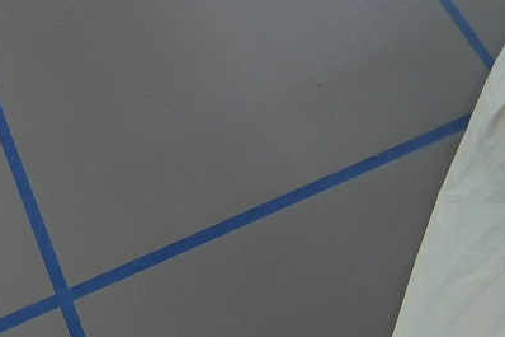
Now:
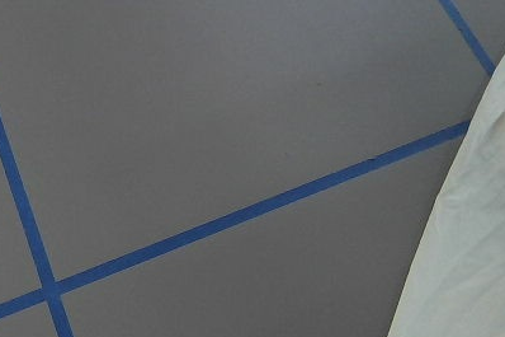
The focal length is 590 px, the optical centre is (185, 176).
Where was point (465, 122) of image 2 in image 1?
[465, 117]
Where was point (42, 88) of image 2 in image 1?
[49, 100]
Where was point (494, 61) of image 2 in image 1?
[493, 55]
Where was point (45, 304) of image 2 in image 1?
[58, 311]
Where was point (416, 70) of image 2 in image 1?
[416, 67]
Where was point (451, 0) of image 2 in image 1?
out of view
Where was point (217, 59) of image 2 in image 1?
[218, 64]
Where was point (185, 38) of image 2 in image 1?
[187, 45]
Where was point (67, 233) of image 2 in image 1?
[78, 240]
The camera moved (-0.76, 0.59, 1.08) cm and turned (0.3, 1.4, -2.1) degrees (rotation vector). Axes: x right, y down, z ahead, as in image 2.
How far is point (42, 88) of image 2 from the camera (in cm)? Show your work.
Same point in image 1: (49, 100)
Lens distortion: small
Without the rotation = (49, 100) rotated by (-0.3, -1.4, 2.1) degrees = (37, 97)
Parallax in y = 97 - 88 = 9 px, too small to triangulate
Depth by eye ≈ 48.6 cm
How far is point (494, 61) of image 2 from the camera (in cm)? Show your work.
Same point in image 1: (493, 55)
Lens distortion: small
Without the rotation = (493, 55) rotated by (-0.3, -1.4, 2.1) degrees = (479, 71)
Parallax in x = 479 - 494 = -15 px
Pixels from centre = 479 - 185 = 294 px
Depth = (focal length * move right - pixels from centre * move ahead) / parallax = (590 * (-0.76) - 294 * 1.08) / (-15) = (-448.4 - 317.52) / (-15) = -765.92 / (-15) = 51.1 cm
